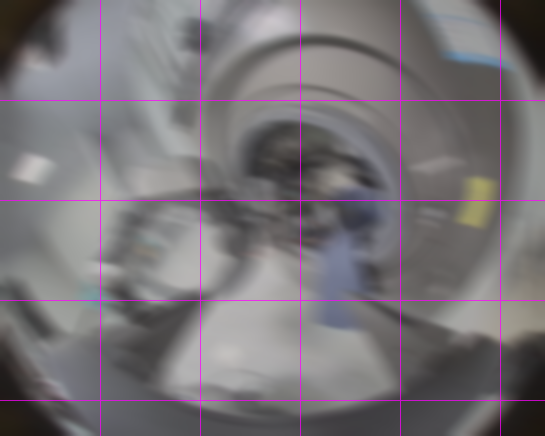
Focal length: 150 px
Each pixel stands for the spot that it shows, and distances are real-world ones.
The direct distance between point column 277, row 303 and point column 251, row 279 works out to 25cm.
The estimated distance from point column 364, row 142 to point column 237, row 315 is 83cm.
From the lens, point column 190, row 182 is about 21cm away.
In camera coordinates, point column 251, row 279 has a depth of 82cm.
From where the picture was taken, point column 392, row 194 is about 13cm away.
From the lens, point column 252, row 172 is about 34cm away.
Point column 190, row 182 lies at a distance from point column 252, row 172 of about 16cm.
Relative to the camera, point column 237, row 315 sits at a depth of 66cm.
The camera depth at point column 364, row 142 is 12cm.
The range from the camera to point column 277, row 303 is 62cm.
